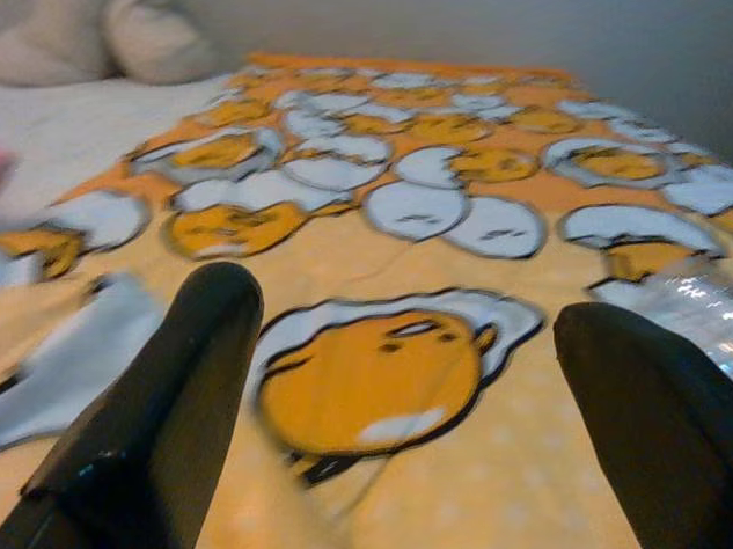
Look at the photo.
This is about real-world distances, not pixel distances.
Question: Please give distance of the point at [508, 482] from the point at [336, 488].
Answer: 0.086 m

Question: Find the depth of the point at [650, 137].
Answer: 0.718 m

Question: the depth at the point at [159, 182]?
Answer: 0.529 m

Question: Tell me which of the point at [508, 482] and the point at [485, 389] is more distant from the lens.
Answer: the point at [485, 389]

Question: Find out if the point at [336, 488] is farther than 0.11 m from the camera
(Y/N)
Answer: Y

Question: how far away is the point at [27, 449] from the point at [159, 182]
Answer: 0.375 m

